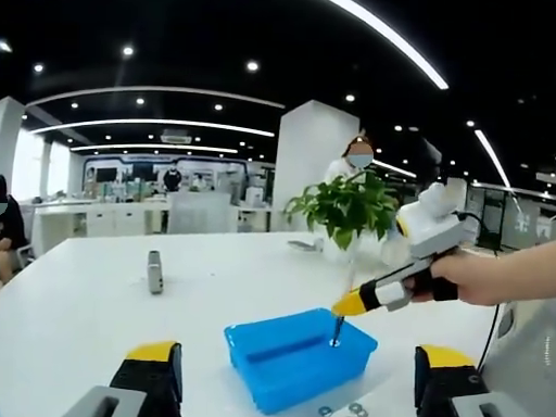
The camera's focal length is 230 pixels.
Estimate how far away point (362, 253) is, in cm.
98.2
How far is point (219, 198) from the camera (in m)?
1.651
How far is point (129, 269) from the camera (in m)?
0.512
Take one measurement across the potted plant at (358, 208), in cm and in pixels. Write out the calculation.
Real size ≈ 33.4 cm
Edge pixels: (308, 224), (394, 197)
Size in pixels = sqrt((394 - 308)^2 + (224 - 197)^2) = 90 px
